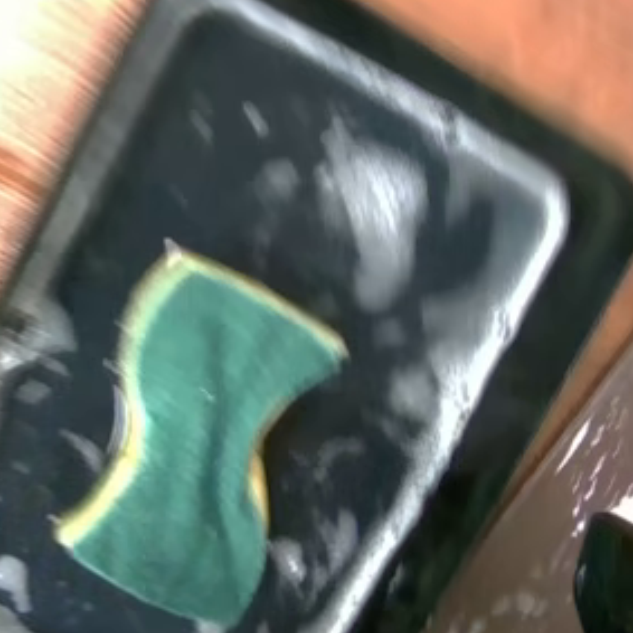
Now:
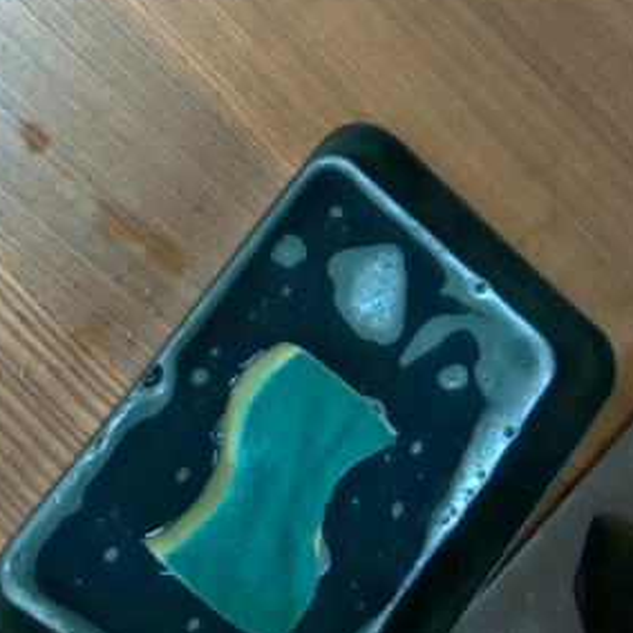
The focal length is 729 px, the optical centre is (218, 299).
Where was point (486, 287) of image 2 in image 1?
[457, 131]
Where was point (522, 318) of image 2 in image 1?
[514, 163]
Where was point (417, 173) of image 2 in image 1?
out of view
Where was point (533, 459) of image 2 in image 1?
[541, 345]
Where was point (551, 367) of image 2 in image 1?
[561, 221]
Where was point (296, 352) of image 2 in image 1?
[185, 270]
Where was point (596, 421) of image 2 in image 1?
[632, 279]
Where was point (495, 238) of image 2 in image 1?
[458, 59]
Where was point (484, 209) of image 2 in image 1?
[439, 20]
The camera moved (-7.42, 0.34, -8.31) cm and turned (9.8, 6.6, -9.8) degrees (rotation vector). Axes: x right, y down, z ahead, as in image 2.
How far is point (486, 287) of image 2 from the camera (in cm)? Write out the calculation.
In image 1: (457, 131)
Lens distortion: small
Without the rotation = (457, 131) rotated by (-9.8, -6.6, 9.8) degrees = (377, 295)
Shift in x = 377 - 486 = -109 px
Pixels from centre = 377 - 218 = 159 px
Depth = (focal length * move right - pixels from centre * move ahead) / shift = (729 * (-7.42) - 159 * (-8.31)) / (-109) = (-5409.18 - (-1321.29)) / (-109) = -4087.89 / (-109) = 37.5 cm
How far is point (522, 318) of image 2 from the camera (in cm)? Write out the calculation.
In image 1: (514, 163)
Lens distortion: small
Without the rotation = (514, 163) rotated by (-9.8, -6.6, 9.8) degrees = (425, 334)
Shift in x = 425 - 522 = -97 px
Pixels from centre = 425 - 218 = 207 px
Depth = (focal length * move right - pixels from centre * move ahead) / shift = (729 * (-7.42) - 207 * (-8.31)) / (-97) = (-5409.18 - (-1720.17)) / (-97) = -3689.01 / (-97) = 38.0 cm
